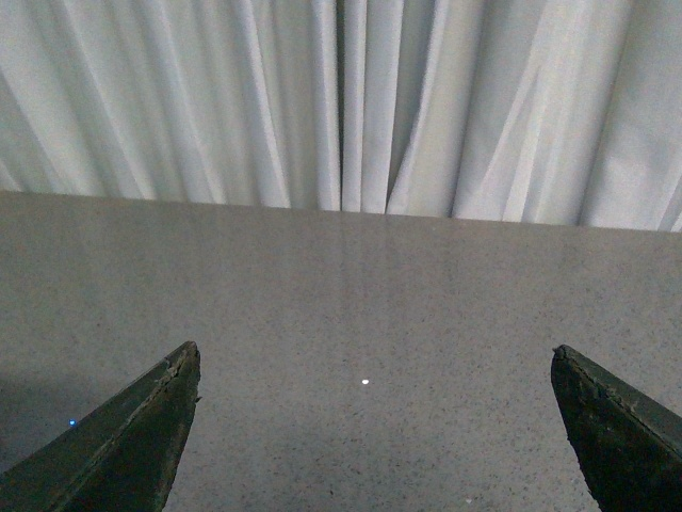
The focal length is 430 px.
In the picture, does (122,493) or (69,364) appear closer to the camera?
(122,493)

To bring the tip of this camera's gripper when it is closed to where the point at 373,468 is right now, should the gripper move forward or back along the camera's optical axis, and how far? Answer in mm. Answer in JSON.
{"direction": "forward", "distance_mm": 221}

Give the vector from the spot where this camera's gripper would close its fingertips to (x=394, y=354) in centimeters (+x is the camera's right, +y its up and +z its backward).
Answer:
(4.5, -7.0, -32.1)

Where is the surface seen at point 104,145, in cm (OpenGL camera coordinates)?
(-40.7, 19.9, -72.4)

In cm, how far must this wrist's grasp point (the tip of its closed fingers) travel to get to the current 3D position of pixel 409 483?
25.7

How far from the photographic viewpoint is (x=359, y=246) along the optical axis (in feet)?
1.975

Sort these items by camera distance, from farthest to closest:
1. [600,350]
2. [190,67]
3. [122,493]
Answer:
[190,67] → [600,350] → [122,493]

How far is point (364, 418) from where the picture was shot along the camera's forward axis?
360mm

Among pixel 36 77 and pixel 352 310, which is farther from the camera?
pixel 36 77

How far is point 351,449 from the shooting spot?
33.6cm

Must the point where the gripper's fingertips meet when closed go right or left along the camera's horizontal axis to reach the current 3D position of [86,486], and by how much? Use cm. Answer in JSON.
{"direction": "left", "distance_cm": 4.5}

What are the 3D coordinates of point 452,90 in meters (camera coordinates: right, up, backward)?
(0.148, 0.228, -0.565)

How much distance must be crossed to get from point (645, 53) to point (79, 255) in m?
0.771

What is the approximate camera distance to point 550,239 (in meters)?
0.597

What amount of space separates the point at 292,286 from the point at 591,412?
0.456 m

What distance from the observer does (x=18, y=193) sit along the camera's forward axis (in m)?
0.803

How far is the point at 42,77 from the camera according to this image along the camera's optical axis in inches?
27.11

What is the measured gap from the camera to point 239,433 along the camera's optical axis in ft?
1.153

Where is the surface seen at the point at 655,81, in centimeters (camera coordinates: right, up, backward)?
(36.5, 20.8, -48.8)

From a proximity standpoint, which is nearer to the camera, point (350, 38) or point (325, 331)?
point (325, 331)

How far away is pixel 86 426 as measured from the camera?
70mm

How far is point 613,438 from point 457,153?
588 millimetres

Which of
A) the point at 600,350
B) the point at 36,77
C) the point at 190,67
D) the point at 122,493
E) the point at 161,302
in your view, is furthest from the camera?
the point at 36,77

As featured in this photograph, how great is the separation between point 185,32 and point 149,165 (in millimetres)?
248

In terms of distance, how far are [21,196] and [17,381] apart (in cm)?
53.3

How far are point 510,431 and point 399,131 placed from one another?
1.369 ft

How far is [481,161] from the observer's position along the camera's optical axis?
58.9 cm
